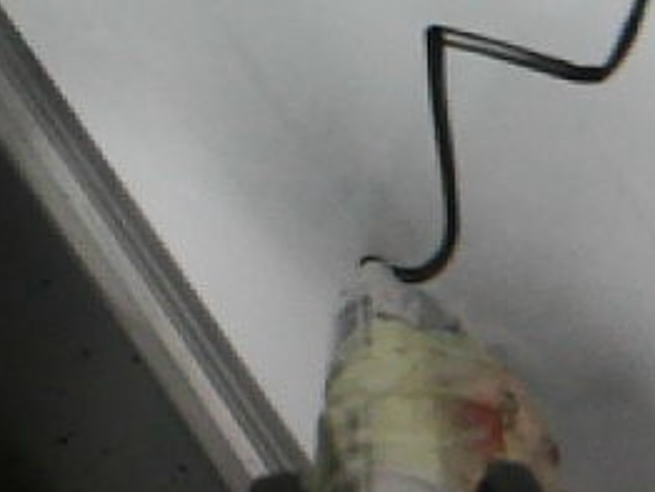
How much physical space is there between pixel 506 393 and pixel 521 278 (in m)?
0.054

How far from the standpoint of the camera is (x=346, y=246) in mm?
210

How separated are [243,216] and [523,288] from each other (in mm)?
58

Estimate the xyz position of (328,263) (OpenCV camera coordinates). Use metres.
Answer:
(0.000, 0.003, 0.213)

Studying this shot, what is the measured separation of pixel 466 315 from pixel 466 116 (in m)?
0.033

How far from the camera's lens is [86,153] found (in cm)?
24.5

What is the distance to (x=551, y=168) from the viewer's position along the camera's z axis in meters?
0.183

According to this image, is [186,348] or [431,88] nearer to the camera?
[431,88]

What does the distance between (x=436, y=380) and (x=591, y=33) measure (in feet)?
0.221

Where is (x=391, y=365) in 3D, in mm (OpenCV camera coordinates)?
(7, 13, 135)

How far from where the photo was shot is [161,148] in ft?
0.761

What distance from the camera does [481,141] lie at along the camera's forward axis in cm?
18.9

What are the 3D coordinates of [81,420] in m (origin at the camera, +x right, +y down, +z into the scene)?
(-0.217, 0.155, 1.100)

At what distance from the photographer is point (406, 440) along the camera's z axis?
0.386 ft

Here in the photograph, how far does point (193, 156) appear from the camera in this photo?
0.227 metres

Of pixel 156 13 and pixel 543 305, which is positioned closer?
pixel 543 305

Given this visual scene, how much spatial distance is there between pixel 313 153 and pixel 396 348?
0.076 meters

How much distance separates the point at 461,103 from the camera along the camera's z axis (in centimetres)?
19.0

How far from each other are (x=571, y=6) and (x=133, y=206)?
10.1cm

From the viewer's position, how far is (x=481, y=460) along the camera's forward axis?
0.385 feet

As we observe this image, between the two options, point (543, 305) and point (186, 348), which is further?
point (186, 348)
